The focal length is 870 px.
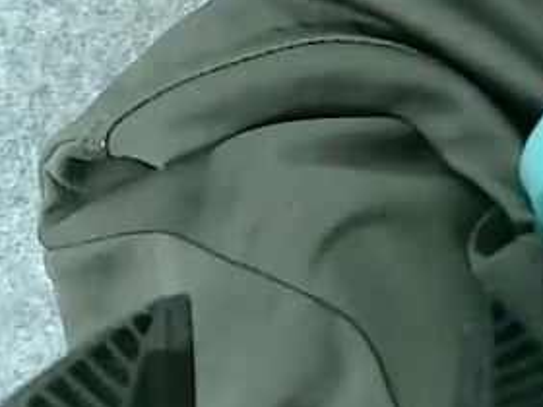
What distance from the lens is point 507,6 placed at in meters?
0.175

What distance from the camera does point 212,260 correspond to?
17.7 cm

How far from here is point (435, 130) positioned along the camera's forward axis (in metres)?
0.164

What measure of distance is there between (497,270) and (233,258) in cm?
5.1

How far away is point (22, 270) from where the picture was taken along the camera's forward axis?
0.226 m

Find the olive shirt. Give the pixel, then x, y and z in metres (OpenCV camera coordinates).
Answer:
(305, 192), at (0.007, -0.002, 0.168)

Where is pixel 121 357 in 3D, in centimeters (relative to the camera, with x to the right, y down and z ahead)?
(-2.0, 2.0, 11.5)

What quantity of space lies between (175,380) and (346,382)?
0.148ft

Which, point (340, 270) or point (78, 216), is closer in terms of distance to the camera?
point (340, 270)

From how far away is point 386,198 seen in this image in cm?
16.4

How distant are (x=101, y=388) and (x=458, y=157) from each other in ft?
0.269

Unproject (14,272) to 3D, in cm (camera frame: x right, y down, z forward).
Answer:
(-6.7, 1.8, 22.7)

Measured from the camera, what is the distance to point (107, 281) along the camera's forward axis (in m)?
0.207

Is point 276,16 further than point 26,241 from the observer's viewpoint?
No

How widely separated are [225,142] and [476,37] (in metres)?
0.053

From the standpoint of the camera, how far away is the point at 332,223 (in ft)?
0.541

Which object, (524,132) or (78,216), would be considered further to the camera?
(78,216)

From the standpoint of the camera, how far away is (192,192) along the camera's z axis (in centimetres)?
18.2
